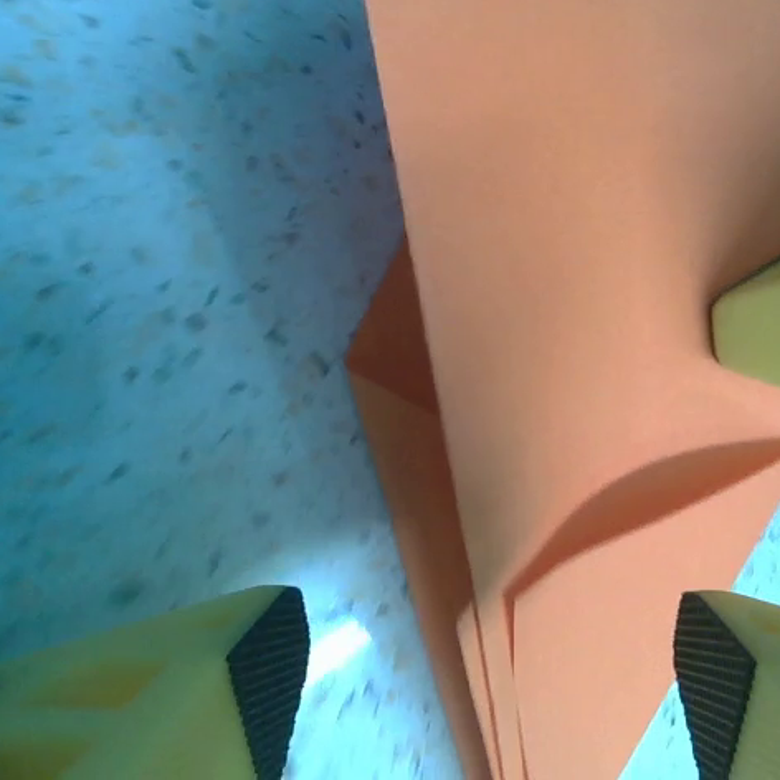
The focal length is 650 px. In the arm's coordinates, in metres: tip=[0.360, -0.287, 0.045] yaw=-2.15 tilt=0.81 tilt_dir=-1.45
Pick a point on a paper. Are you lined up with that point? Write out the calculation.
Paper: pixel (599, 235)
Spot straight below the gripper: (465, 607)
Offset right in the image ~ 0.020 m
Offset up in the image ~ 0.059 m
Image right, in the arm's axes = (cos(yaw), sin(yaw)) = (cos(-2.15), sin(-2.15)) = (-0.547, -0.837)
Image up, in the arm's axes = (-sin(yaw), cos(yaw)) = (0.837, -0.547)
Move = offset right * image right + offset up * image up = 0.020 * (-0.547, -0.837) + 0.059 * (0.837, -0.547) = (0.038, -0.049) m
Target = tip + move = (0.360, -0.287) + (0.038, -0.049) = (0.398, -0.336) m
Distance to move = sqrt(0.038**2 + (-0.049)**2) = 0.062 m
Lined up (within 0.02 m)? 0.062 >= 0.02, so no
